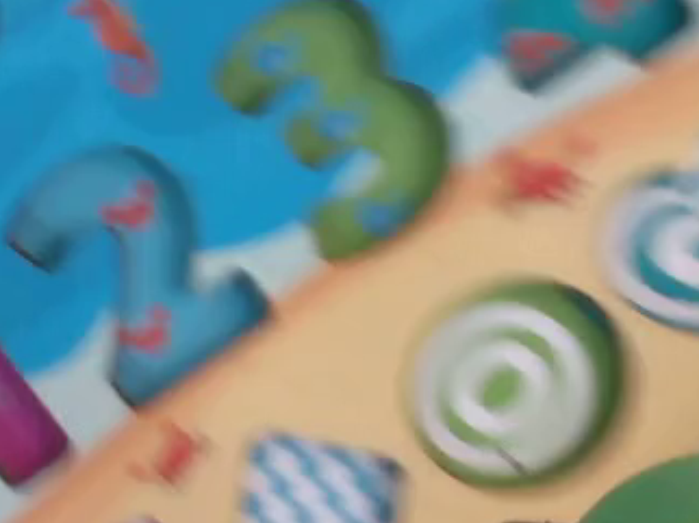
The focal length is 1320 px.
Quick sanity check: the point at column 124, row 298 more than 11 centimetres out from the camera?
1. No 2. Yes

2

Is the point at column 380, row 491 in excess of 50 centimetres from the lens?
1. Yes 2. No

2

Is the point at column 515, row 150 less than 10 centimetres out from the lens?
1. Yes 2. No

2

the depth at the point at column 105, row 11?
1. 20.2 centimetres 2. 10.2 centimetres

1

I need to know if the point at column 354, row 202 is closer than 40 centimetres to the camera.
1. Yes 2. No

1

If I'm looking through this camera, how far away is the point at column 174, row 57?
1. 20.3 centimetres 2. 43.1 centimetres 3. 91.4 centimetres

1

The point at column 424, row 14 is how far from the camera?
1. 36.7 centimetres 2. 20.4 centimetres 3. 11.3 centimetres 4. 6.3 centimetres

2

